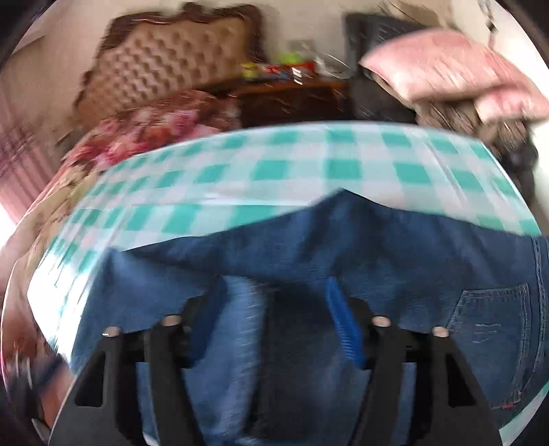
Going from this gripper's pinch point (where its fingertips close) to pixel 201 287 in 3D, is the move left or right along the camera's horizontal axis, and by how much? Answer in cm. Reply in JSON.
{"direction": "left", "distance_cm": 7.3}

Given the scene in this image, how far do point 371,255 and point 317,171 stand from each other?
0.550 ft

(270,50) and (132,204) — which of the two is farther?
(270,50)

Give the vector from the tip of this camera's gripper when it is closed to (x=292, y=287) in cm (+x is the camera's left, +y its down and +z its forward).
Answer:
(-1.2, 1.4, 4.7)

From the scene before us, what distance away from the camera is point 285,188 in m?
0.289

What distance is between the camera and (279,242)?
0.670 feet

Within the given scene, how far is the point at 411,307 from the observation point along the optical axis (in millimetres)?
141

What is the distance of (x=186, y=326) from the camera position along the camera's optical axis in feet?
0.226

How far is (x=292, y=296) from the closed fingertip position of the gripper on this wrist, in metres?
0.049

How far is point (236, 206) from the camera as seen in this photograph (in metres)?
0.284

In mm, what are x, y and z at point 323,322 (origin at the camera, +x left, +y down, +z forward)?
(-38, 76, 155)

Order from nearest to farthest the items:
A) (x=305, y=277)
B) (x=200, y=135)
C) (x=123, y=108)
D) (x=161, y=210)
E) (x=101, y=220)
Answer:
(x=305, y=277) → (x=161, y=210) → (x=101, y=220) → (x=200, y=135) → (x=123, y=108)

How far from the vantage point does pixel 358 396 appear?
0.113 meters

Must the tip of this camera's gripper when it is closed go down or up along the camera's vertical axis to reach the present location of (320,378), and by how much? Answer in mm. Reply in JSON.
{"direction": "down", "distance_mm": 79}

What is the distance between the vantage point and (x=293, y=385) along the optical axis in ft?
0.424

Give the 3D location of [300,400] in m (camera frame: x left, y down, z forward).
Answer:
(-0.018, 0.131, 0.120)

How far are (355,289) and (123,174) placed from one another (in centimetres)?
65.4

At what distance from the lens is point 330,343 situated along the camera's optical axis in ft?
0.476

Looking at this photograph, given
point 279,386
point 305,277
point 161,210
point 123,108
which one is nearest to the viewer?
point 279,386

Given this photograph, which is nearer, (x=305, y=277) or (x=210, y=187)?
(x=305, y=277)

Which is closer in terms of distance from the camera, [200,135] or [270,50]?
[200,135]

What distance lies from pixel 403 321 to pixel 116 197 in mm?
592

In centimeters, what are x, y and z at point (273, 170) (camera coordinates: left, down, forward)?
(0.5, -9.1, 32.4)

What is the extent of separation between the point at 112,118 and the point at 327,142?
1820 mm

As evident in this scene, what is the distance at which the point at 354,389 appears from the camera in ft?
0.388

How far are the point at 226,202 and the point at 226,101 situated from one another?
1083mm

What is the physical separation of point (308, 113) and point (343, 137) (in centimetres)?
68.3
